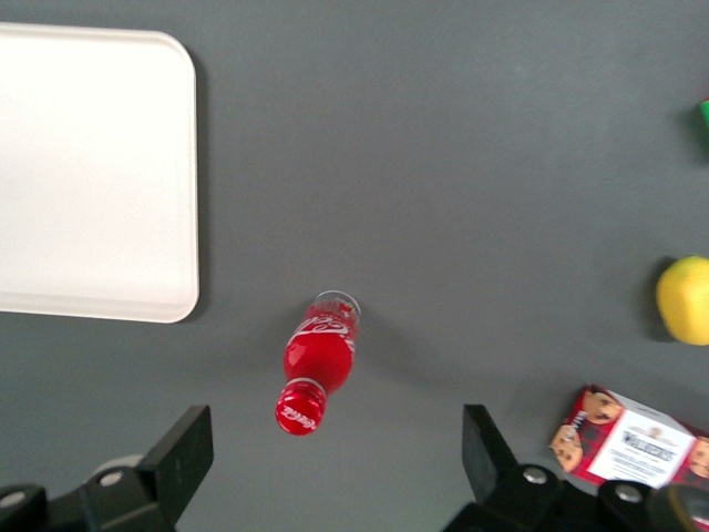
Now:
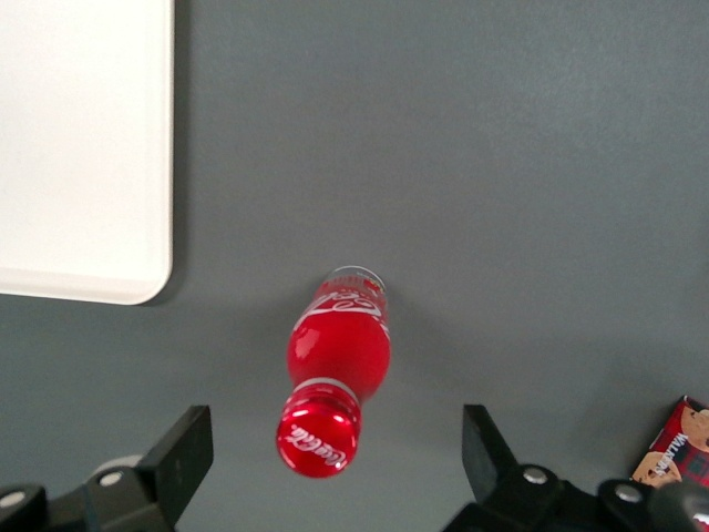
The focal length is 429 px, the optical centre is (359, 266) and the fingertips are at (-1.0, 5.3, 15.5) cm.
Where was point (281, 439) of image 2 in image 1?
[278, 413]
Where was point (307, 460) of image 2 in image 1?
[292, 425]
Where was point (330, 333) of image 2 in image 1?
[311, 348]
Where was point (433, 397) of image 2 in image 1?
[397, 387]
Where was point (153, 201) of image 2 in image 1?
[183, 245]
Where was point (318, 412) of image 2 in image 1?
[299, 398]
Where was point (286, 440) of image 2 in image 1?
[280, 413]
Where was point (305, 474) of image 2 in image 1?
[290, 433]
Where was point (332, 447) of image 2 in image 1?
[307, 417]
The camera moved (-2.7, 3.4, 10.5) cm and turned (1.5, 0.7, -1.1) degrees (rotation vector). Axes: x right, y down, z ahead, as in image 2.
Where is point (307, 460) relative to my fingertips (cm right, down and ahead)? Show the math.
Same point in image 1: (292, 425)
Lens distortion: small, but the point shifts too little to triangulate reliably
Depth by eye ≈ 14.7 cm
Right of the camera = (x − centre x) × depth ÷ focal length = (307 − 359) × 14.7 ÷ 429 = -1.8 cm
Down from the camera = (y − centre y) × depth ÷ focal length = (460 − 266) × 14.7 ÷ 429 = 6.6 cm
Offset = (right, down, depth) − fingertips = (-1.8, 6.6, 14.7) − (-1.0, 5.3, 15.5) = (-0.8, 1.3, -0.8) cm
Between the fingers? maybe
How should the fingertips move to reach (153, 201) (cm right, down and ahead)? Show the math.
Same point in image 1: (183, 245)
Lens distortion: small
Without the rotation = (183, 245) rotated by (-1.5, -0.7, 1.1) degrees = (177, 253)
Disparity in y = 253 − 201 = 52 px
Pixels from centre = 253 − 266 = -13 px
Depth = (focal length × move down − pixels from centre × move ahead) ÷ disparity = (429 × 3.4 − (-13) × 10.5) ÷ 52 = (1458.6 − (-136.5)) ÷ 52 = 1595.1 ÷ 52 = 30.7 cm
Right of the camera ≈ -15.0 cm
Down from the camera ≈ -4.7 cm
Offset = (right, down, depth) − fingertips = (-15.0, -4.7, 30.7) − (-1.0, 5.3, 15.5) = (-14.0, -10.0, 15.2) cm
Between the fingers? no
